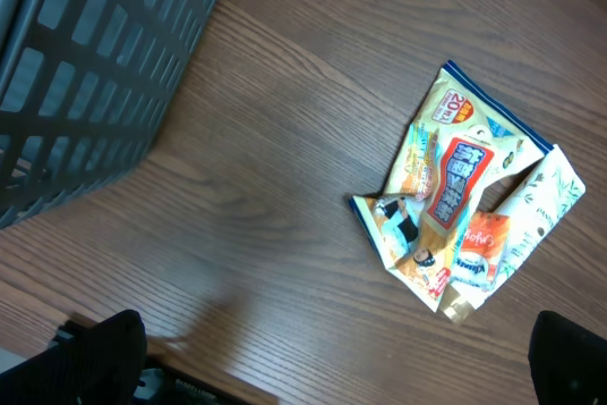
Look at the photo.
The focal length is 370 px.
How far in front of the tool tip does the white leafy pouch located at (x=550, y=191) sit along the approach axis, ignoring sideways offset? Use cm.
28
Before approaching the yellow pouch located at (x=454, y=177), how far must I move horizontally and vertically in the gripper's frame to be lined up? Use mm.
right 116 and down 60
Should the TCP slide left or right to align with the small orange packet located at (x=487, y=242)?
right
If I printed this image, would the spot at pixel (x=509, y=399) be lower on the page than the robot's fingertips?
Yes.
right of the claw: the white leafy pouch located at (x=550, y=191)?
Yes.
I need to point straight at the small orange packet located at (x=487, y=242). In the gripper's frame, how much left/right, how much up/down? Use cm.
right 15 and down 12
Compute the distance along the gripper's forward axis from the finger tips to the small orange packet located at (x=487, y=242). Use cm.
24
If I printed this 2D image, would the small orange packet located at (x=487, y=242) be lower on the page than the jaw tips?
No.
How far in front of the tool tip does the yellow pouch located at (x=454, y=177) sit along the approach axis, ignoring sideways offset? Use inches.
10
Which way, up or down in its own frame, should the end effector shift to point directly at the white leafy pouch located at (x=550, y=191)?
down
